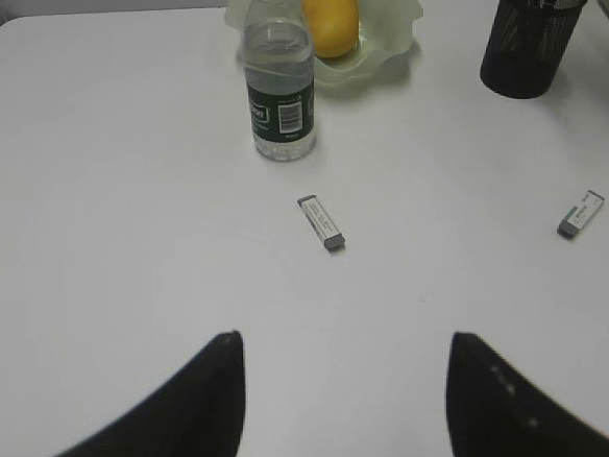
Q: TCP to the bottle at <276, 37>, side/vertical/depth components? (Unit: mm)
A: left by 49 / up by 70 / forward by 327
Q: Guess how far the eraser at <591, 202> is from the lens. (Unit: mm) Number only.
A: 447
Q: To grab the eraser at <591, 202>, do I steer left or right?
A: right
